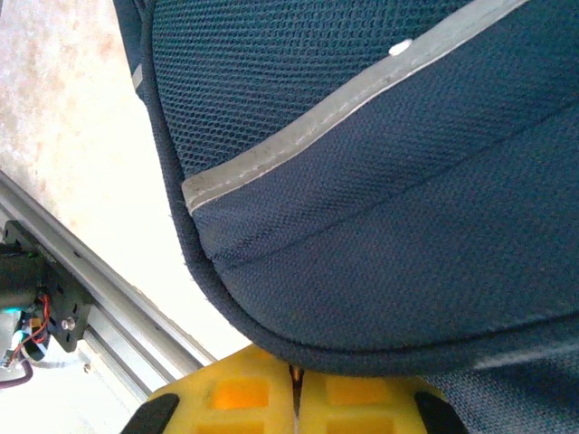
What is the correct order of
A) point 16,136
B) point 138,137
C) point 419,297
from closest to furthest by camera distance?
point 419,297 < point 138,137 < point 16,136

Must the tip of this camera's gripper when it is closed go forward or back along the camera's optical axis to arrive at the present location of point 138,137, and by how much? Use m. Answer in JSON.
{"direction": "forward", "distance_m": 0.223}

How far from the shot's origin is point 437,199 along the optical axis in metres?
0.067

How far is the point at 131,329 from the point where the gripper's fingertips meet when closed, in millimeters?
281

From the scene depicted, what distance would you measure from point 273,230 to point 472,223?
0.127ft

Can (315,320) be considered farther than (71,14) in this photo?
No

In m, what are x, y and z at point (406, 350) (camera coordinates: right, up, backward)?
(0.020, -0.022, -0.060)

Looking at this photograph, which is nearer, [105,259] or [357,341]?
[357,341]

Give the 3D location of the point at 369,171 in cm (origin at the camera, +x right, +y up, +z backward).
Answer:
(1.6, 1.0, -7.1)

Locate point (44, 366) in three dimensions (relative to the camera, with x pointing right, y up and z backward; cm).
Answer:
(-28.6, -17.0, -41.1)

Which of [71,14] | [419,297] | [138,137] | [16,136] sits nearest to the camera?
[419,297]

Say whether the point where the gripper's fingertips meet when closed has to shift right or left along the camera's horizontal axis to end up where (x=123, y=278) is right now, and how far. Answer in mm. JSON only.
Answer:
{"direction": "left", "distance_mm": 156}

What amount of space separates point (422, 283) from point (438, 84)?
38mm

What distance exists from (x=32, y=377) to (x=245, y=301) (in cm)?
49.0

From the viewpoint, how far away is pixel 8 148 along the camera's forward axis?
464 millimetres

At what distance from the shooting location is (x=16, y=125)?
0.451m

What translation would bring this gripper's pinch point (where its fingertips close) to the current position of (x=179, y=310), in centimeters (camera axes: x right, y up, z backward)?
(-9.0, -3.7, -19.5)

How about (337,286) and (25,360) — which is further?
(25,360)

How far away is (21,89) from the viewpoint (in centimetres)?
44.3

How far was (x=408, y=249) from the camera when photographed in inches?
2.60

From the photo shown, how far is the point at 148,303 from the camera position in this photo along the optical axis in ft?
1.020

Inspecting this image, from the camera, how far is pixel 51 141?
0.402 m

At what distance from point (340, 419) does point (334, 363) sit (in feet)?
0.033

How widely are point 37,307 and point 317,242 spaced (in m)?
0.436

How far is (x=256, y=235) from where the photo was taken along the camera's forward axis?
0.078 m

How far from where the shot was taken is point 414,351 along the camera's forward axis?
59 millimetres

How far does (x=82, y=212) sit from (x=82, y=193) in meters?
0.020
